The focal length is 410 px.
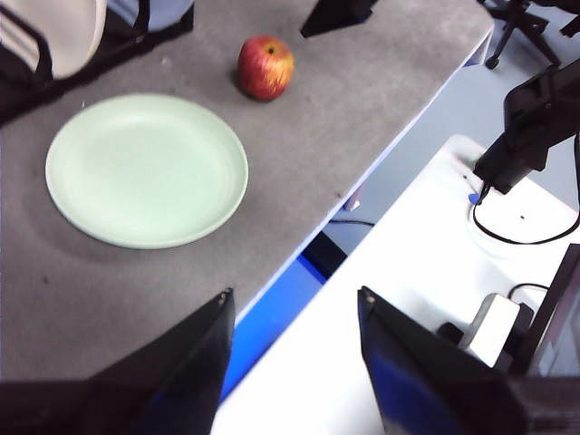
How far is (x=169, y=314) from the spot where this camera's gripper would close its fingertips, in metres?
0.290

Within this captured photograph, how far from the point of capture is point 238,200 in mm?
442

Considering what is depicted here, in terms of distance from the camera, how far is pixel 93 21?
1.381 ft

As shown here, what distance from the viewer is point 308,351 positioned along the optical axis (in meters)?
0.415

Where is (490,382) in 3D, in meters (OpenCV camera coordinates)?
(0.028, 0.024, 0.061)

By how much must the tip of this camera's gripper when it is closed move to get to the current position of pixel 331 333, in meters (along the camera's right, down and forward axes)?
(0.036, 0.094, 0.297)

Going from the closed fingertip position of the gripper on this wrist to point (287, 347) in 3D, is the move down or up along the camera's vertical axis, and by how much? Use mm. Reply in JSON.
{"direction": "down", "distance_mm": 103}

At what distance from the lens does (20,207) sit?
408mm

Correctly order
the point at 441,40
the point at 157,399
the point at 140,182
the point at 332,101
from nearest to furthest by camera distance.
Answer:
the point at 157,399 → the point at 140,182 → the point at 332,101 → the point at 441,40

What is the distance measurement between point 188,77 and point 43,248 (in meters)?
0.283

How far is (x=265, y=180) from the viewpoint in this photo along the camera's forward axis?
0.492 meters

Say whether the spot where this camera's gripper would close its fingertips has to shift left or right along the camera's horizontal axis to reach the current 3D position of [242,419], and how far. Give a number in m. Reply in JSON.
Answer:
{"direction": "left", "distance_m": 0.049}

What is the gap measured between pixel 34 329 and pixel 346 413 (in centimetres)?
29.1

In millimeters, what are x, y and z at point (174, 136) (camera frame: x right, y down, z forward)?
(-144, -96, 485)

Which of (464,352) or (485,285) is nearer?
(464,352)

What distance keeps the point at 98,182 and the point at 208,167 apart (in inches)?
4.57

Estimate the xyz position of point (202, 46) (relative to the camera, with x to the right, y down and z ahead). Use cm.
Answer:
(-13.3, -24.3, 58.5)

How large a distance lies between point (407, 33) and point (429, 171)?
0.292m

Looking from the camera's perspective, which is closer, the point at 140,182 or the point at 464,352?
the point at 464,352

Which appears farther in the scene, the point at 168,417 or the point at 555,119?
the point at 555,119

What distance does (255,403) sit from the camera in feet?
1.242

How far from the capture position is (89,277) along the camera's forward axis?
389 millimetres

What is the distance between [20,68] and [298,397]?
1.528ft

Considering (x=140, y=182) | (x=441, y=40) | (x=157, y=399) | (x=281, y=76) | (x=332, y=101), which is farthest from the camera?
(x=441, y=40)

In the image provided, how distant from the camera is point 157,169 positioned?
45.6 cm

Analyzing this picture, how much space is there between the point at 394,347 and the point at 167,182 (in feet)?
1.304

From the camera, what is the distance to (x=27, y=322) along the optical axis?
1.175 feet
